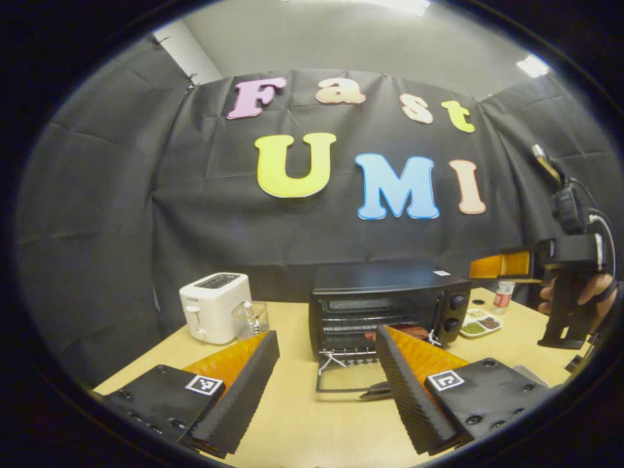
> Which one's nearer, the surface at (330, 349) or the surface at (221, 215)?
surface at (330, 349)
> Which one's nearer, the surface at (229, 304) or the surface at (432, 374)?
surface at (432, 374)
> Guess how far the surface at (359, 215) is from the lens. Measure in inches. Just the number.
32
